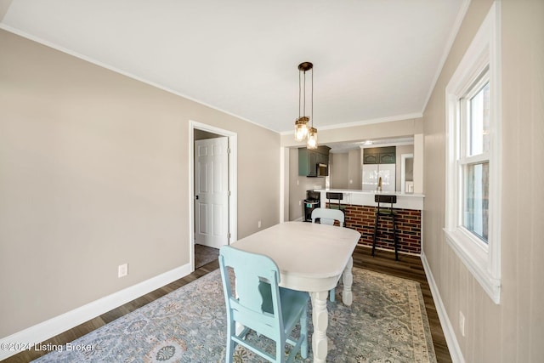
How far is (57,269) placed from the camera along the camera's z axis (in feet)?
5.54

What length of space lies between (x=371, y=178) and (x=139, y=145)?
244 inches

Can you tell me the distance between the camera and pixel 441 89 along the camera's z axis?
1.93 m

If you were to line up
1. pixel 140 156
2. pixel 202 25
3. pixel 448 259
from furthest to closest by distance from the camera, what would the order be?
pixel 140 156 > pixel 448 259 > pixel 202 25

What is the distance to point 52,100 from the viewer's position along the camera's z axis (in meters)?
1.66

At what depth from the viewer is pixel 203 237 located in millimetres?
3861

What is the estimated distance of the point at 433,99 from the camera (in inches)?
90.9

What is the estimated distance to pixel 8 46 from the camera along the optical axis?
147 cm

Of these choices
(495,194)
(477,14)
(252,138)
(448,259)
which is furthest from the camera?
(252,138)

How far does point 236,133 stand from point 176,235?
1.83m

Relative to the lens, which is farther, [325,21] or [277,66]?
[277,66]

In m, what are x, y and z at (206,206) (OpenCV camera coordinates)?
(-1.19, 0.45, 3.75)

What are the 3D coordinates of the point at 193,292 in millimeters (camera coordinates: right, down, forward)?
(-871, 1234, 2275)

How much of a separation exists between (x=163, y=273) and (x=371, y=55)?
3140 millimetres

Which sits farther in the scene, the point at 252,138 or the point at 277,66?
the point at 252,138

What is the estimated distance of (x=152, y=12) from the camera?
52.2 inches

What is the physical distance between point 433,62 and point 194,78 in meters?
2.33

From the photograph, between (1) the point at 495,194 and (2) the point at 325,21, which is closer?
(1) the point at 495,194

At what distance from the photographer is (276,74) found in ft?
6.88

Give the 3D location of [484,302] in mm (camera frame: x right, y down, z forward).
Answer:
(1055, 598, 1018)

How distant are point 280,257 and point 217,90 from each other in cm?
209

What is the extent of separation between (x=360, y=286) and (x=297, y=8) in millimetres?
2722

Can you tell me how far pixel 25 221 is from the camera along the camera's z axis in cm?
155
